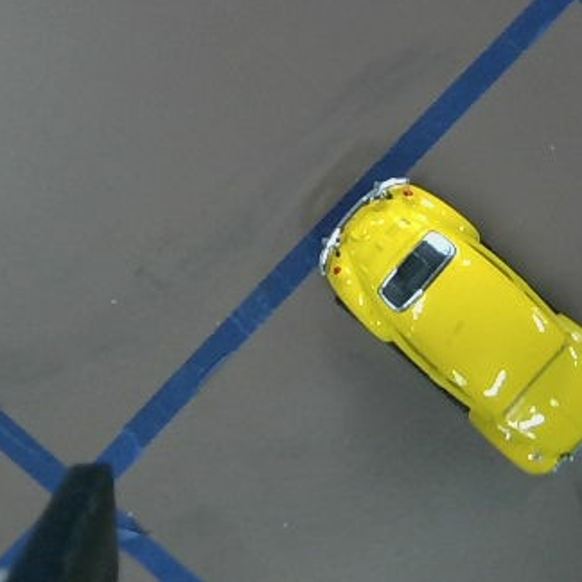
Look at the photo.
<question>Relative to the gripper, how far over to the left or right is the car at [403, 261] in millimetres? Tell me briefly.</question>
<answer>Roughly 18mm right.</answer>
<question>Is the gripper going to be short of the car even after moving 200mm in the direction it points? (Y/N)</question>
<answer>N</answer>
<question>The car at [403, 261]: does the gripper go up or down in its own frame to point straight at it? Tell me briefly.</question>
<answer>Move up.</answer>
